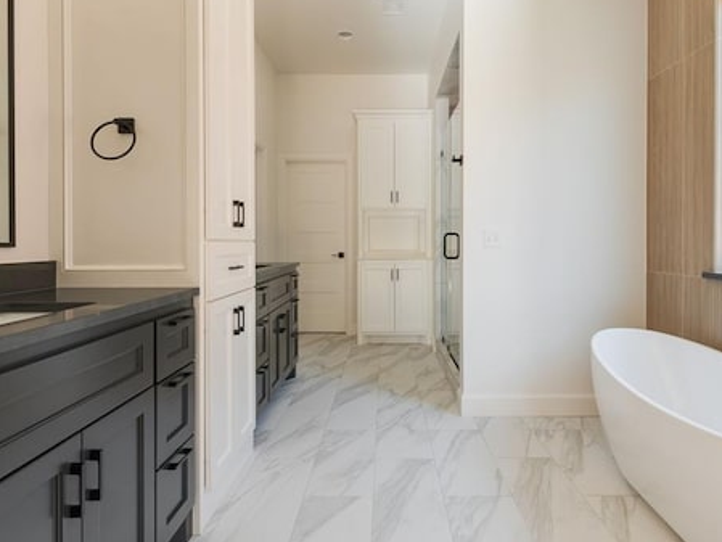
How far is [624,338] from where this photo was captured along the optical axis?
91.9 inches

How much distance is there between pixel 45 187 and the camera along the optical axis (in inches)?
67.5

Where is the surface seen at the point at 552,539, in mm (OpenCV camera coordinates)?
(668, 929, 1650)

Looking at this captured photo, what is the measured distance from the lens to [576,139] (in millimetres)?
2656

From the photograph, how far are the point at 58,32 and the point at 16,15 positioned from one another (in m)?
0.12

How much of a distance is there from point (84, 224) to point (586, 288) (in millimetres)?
2553

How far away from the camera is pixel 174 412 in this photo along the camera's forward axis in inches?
60.8

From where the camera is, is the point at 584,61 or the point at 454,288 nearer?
the point at 584,61

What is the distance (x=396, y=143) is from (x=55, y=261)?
360 cm

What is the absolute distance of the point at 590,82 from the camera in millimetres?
2637

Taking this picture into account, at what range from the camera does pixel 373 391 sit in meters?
3.31

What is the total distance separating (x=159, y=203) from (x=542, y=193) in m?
2.06

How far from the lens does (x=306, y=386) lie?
3.44m

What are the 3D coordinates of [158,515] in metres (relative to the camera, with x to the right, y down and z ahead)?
(-0.59, 0.71, 1.44)

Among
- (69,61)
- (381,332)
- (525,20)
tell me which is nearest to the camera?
(69,61)

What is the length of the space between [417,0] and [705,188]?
8.02 ft

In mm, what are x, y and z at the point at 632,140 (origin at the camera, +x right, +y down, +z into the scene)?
(1603, -769, 2637)

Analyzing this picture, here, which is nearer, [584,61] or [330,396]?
[584,61]

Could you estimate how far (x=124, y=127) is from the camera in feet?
5.43

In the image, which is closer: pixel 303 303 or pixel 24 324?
pixel 24 324

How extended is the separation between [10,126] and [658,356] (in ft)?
9.37

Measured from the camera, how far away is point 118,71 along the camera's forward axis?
1.67m

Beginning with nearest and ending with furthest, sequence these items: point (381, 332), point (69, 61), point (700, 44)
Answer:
1. point (69, 61)
2. point (700, 44)
3. point (381, 332)
